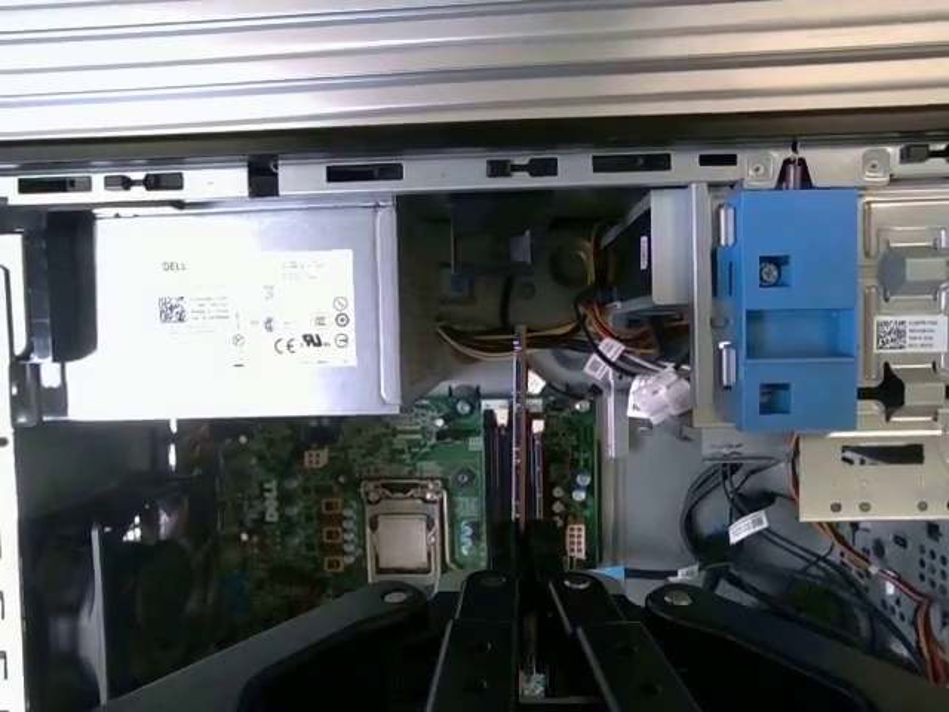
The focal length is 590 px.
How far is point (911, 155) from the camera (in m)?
0.20
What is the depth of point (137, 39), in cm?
19.5
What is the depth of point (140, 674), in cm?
24.9
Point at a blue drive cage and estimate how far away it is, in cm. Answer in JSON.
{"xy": [786, 289], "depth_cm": 19.6}
